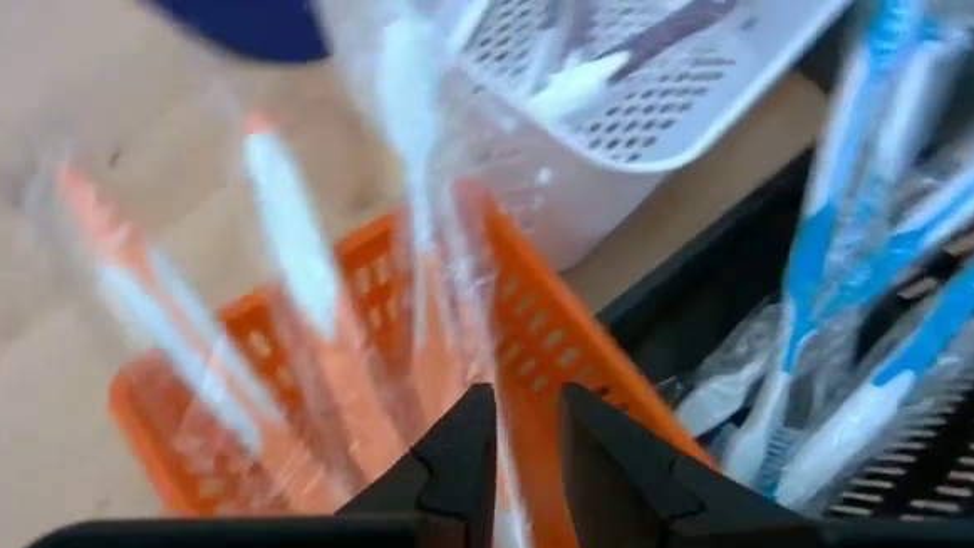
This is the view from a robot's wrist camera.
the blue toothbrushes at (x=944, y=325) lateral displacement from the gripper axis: 0.143 meters to the right
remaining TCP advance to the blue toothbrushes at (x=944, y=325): 0.066 meters
